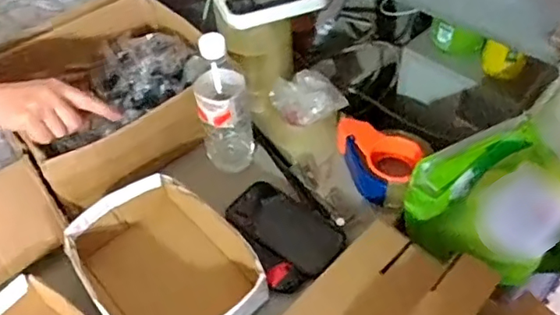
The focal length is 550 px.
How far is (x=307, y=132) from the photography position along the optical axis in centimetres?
85.1

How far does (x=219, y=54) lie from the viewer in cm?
69.8

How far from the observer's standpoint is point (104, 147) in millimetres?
730

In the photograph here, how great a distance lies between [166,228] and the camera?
0.786m

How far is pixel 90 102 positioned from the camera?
75.0cm

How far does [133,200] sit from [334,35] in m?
0.540

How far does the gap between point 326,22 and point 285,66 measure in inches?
7.17

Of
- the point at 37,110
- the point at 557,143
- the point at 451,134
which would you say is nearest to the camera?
the point at 557,143

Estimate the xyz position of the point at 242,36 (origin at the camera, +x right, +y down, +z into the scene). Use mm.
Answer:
(-58, -189, 864)

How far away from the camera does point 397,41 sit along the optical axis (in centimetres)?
105.2

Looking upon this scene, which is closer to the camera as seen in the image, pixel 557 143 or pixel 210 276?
pixel 557 143

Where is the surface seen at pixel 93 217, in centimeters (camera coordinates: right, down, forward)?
(-24.7, 8.0, 73.4)

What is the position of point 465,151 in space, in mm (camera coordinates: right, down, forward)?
(227, -7, 681)

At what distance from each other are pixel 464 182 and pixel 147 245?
0.435m

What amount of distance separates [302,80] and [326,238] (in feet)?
0.817

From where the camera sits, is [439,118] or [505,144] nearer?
[505,144]

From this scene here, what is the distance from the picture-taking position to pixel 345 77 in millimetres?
1010

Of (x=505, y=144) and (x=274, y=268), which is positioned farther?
(x=274, y=268)

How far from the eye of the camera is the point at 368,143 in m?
0.796

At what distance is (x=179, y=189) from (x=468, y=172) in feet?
1.224

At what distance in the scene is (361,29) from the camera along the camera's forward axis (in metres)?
1.082

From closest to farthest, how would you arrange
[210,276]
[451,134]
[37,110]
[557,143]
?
[557,143]
[37,110]
[210,276]
[451,134]

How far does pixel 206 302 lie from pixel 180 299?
3.8 centimetres
